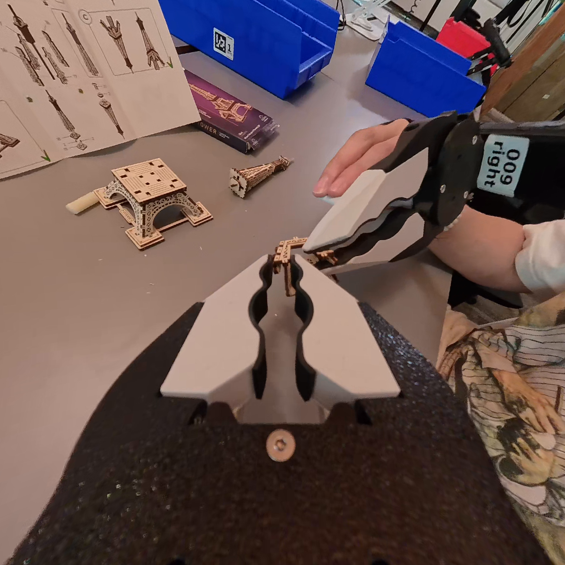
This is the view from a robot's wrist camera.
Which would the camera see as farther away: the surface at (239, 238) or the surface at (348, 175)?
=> The surface at (239, 238)
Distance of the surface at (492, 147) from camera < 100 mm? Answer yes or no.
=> No
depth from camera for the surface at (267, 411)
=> 194 mm
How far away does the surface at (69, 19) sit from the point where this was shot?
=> 224 mm
